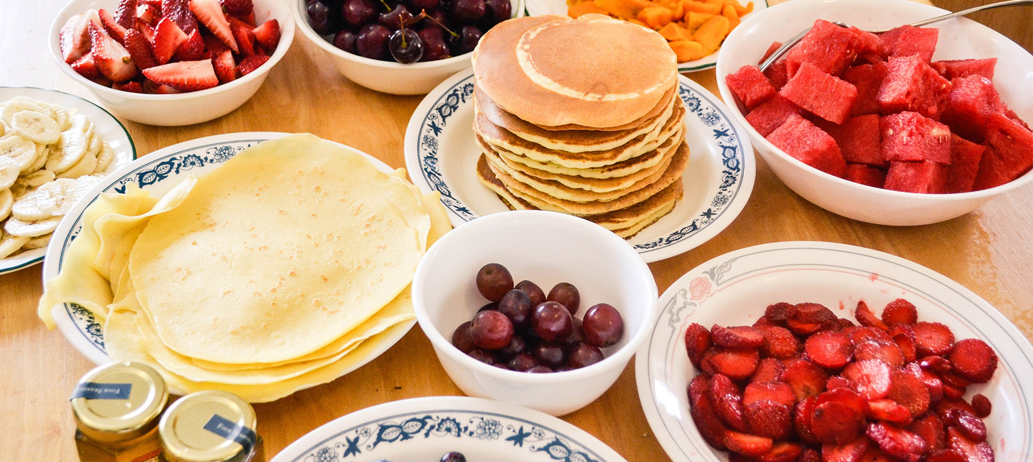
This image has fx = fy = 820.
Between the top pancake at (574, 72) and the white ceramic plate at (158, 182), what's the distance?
30.6 cm
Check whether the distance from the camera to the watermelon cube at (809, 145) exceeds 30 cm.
Yes
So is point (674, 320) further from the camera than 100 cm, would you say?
No
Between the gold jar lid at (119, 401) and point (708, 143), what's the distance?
46.2 cm
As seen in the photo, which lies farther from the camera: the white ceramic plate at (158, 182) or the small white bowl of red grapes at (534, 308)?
The white ceramic plate
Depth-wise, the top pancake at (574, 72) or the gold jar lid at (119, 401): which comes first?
The gold jar lid
